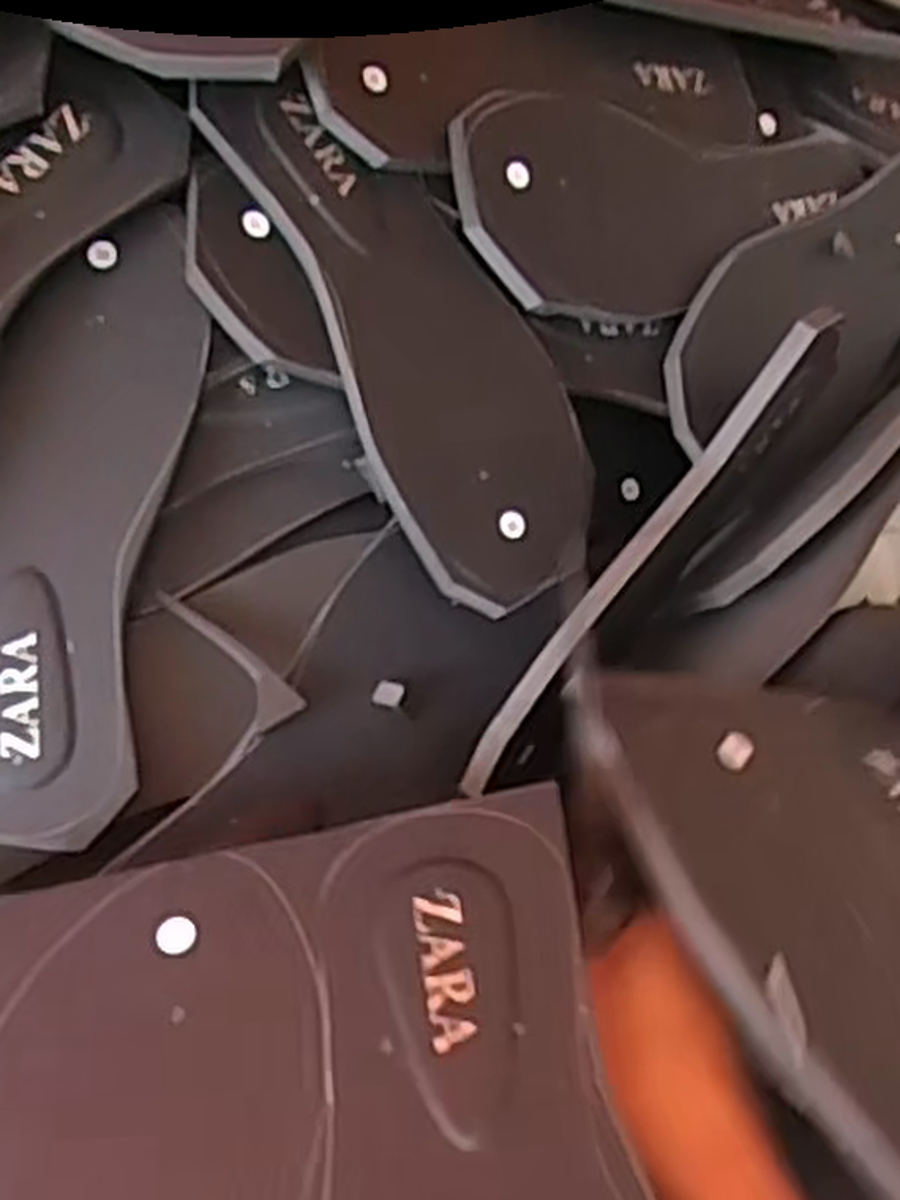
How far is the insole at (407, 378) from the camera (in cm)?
47.7
